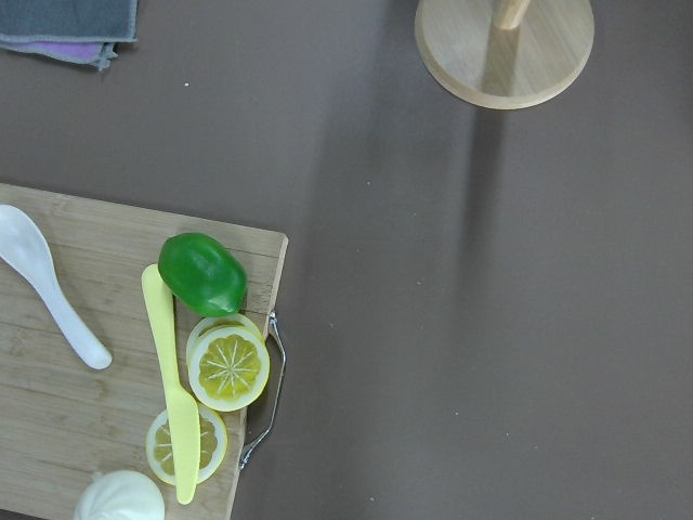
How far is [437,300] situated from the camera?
390mm

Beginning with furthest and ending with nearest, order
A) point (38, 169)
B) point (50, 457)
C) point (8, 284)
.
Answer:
point (38, 169) > point (8, 284) > point (50, 457)

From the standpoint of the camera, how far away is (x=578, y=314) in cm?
38.3

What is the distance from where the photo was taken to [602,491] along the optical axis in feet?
1.181

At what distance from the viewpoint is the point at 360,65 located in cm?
42.8

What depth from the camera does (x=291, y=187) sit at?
0.411 meters

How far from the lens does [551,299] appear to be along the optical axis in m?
0.386

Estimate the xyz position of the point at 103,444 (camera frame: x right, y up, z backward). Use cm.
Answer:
(-17.8, -13.6, -36.4)

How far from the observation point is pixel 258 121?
0.423 m

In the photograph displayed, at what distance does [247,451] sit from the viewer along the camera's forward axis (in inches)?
14.48

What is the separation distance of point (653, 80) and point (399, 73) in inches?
8.30

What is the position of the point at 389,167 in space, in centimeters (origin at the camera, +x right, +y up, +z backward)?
(3.4, 7.5, -41.1)

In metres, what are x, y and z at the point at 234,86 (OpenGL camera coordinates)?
(-0.097, 0.148, -0.430)

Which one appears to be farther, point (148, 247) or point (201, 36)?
point (201, 36)

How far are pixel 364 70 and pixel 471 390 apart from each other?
276 mm

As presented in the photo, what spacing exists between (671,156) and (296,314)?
0.327 metres

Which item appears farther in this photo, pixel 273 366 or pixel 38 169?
pixel 38 169

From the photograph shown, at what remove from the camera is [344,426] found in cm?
37.5

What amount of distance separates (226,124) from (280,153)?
0.054m

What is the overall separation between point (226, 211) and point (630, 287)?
32.3 centimetres

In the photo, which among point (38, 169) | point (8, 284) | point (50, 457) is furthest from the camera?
point (38, 169)

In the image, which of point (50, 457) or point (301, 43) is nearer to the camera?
point (50, 457)
